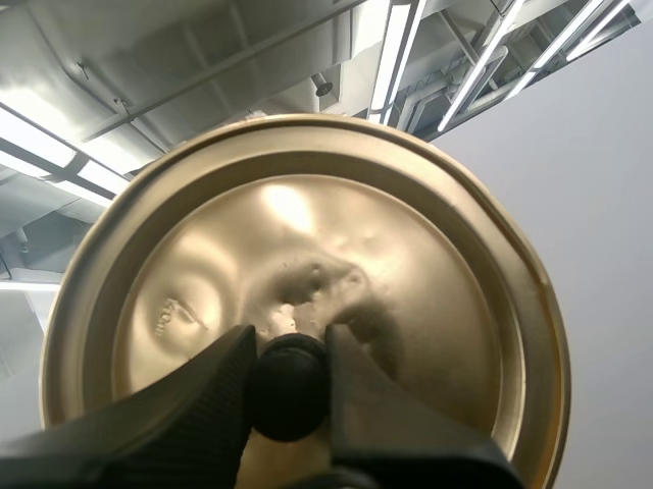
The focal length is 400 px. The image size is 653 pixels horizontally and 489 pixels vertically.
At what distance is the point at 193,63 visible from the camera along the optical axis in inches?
46.80

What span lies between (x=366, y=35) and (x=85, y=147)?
1025 mm

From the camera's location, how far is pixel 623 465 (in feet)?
1.219

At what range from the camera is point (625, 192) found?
1.308 feet

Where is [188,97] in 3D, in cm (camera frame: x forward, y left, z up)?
(129.7, 47.8, 48.2)

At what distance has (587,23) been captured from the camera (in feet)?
6.744

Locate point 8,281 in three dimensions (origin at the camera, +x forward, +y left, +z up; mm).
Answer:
(1873, 1550, -183)

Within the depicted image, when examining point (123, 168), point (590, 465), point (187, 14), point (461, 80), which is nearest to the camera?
point (590, 465)

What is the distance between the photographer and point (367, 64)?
1.700 m

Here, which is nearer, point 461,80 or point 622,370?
point 622,370

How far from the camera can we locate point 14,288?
1934 mm

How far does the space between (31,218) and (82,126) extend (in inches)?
37.89

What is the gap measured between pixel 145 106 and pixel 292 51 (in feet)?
1.661

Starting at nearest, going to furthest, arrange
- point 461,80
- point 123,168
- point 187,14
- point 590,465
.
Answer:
1. point 590,465
2. point 187,14
3. point 123,168
4. point 461,80

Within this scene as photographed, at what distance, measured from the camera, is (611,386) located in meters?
0.378

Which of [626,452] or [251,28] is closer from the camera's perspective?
[626,452]

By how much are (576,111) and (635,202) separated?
0.110 meters

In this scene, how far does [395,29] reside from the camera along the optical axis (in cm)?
119.0

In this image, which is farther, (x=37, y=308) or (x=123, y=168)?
(x=37, y=308)

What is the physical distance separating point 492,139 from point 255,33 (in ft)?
3.341

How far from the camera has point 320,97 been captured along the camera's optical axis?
162.9 centimetres

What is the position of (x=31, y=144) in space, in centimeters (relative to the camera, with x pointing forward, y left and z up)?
(101.5, 78.2, 25.7)

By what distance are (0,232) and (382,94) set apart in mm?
1894
